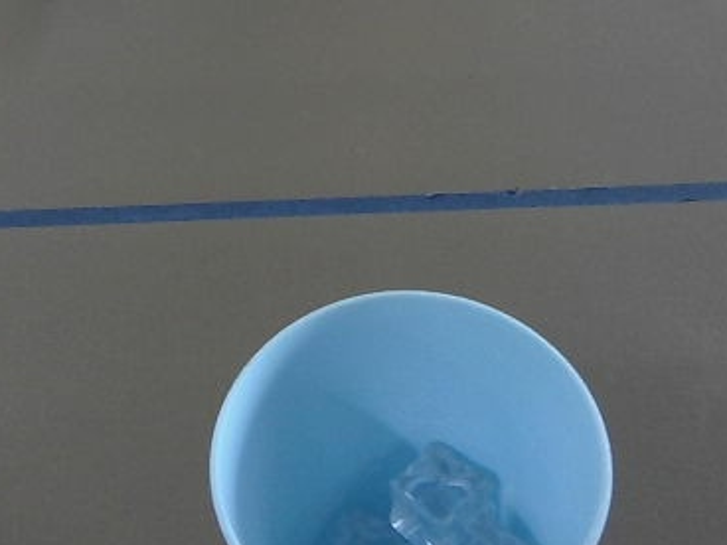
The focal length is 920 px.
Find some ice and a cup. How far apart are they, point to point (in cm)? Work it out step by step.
Ice: pixel (443, 494), depth ≈ 22.3 cm
Cup: pixel (378, 376), depth ≈ 21.7 cm
Gap in the image plane ≈ 3.4 cm
Depth gap = 22.3 − 21.7 = 0.6 cm
Total distance = √(gap in the image plane² + depth gap²) = √(3.4² + 0.6²) = 3.5 cm
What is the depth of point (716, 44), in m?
0.428
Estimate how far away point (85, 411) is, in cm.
29.0
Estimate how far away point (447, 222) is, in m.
0.346
